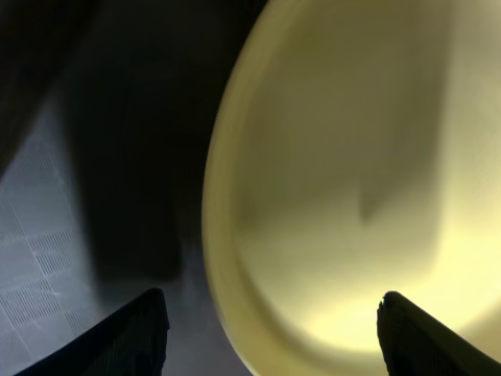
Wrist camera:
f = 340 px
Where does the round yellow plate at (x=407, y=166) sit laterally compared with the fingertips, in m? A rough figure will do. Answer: 0.05m right
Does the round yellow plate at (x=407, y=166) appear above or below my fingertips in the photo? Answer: above
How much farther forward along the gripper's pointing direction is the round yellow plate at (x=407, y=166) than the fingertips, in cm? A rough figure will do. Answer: about 4cm
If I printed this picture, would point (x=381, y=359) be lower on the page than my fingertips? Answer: yes
